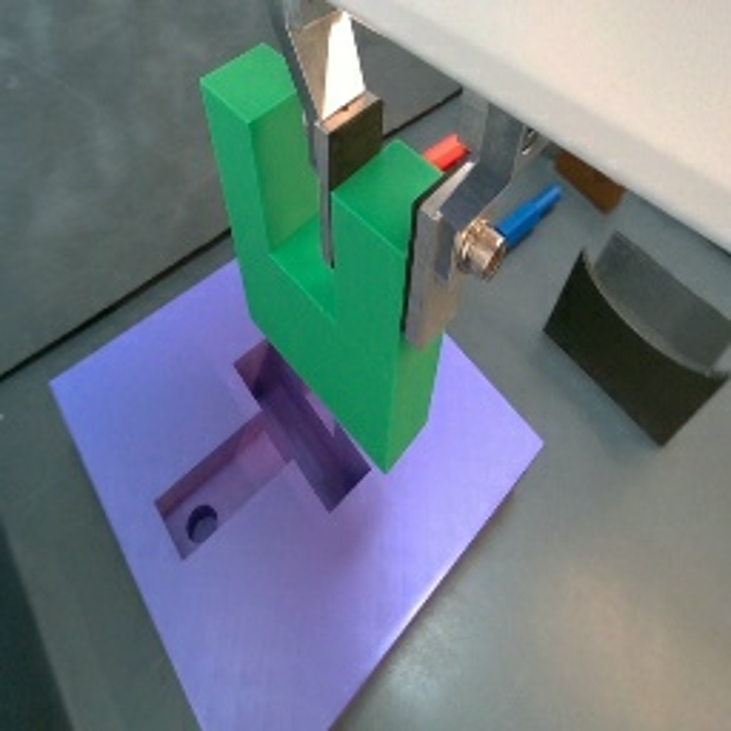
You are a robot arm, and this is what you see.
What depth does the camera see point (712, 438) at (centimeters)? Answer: 36.9 cm
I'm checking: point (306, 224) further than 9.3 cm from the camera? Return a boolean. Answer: True
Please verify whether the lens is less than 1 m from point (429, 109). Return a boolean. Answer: True
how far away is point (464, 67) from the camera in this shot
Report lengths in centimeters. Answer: 7.4 cm
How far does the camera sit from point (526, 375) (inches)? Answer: 15.2 in
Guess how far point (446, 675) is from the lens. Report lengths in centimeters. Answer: 27.7 cm
